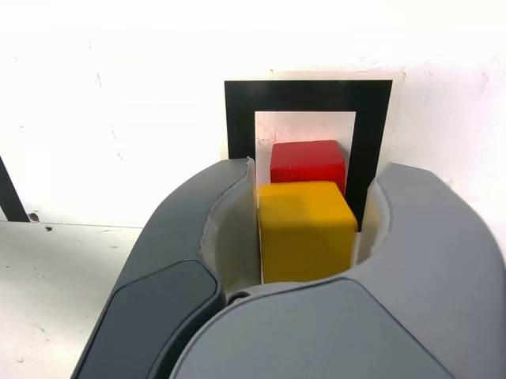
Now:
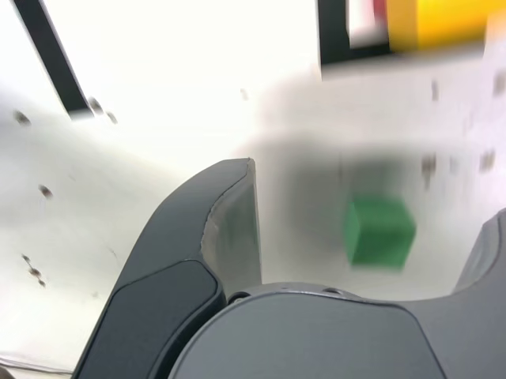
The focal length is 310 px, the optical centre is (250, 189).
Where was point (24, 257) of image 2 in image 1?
out of view
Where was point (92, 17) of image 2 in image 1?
[35, 155]
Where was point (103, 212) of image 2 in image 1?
[35, 297]
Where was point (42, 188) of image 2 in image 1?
out of view
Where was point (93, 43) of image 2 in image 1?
[35, 173]
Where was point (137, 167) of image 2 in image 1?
[69, 268]
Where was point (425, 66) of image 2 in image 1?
hidden
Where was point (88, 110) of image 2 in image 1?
[26, 219]
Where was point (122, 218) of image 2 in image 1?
[53, 304]
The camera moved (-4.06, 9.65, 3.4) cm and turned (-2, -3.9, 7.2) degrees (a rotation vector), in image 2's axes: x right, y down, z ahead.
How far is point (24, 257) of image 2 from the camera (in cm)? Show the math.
Match in image 1: out of view, so can't triangulate
Estimated depth ~ 31.9 cm
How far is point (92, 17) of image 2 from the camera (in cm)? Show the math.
Match in image 1: (35, 155)
Lens distortion: small
Corrected for the turn = (35, 155) rotated by (2, 3.9, -7.2) degrees = (61, 171)
Disparity in y = 171 - 17 = 154 px
Pixels from centre = 171 - 189 = -18 px
Depth = (focal length * move down - pixels from centre * move ahead) / disparity = (310 * 9.65 - (-18) * 3.4) / 154 = (2991.5 - (-61.2)) / 154 = 3052.7 / 154 = 19.8 cm
